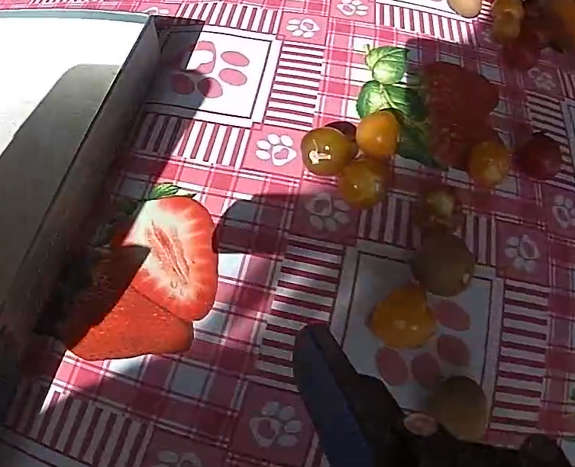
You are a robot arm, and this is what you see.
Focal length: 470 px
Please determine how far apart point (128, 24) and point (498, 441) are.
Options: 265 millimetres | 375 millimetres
265 millimetres
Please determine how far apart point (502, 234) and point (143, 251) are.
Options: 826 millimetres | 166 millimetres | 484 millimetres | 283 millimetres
166 millimetres
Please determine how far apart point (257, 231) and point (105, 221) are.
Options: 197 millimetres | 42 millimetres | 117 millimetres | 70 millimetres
70 millimetres
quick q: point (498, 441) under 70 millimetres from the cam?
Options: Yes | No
No
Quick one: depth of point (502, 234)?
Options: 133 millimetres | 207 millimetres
207 millimetres
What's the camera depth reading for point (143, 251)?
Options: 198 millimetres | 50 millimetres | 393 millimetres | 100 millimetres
198 millimetres
